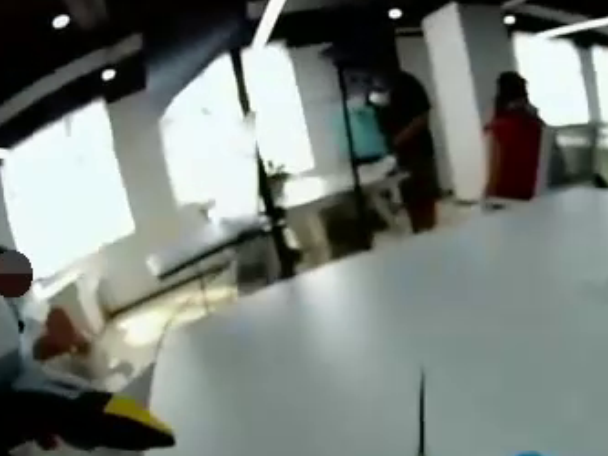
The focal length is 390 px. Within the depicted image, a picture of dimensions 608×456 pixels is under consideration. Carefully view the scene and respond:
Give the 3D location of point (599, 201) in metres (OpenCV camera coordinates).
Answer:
(0.724, -0.102, 0.770)

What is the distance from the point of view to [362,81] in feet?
6.115

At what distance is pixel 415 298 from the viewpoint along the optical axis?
0.522m

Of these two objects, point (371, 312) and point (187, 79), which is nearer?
point (371, 312)

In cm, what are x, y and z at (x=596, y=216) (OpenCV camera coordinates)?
(61.2, -5.3, 66.2)

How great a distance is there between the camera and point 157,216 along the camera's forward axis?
3993mm

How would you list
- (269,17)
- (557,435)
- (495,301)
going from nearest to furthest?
(557,435), (495,301), (269,17)

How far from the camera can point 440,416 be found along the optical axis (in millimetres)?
276

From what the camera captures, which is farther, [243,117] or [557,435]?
[243,117]

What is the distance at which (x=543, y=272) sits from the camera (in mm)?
476

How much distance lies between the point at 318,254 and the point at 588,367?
2.680 meters

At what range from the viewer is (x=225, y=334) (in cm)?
59.9

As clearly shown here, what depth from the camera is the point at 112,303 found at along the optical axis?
398.5cm

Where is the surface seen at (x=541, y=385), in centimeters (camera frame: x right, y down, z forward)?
(19.8, 13.2, 26.3)

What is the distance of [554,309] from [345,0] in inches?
149.21

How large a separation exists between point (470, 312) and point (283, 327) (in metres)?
0.266

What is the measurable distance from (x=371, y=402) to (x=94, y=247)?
4299mm

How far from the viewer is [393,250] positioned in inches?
30.42

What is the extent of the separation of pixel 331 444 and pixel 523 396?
0.555 feet

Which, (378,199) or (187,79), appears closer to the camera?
(187,79)

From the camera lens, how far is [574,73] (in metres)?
4.048

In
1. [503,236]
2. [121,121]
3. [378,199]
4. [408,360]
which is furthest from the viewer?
[121,121]

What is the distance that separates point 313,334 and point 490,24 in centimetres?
386.1
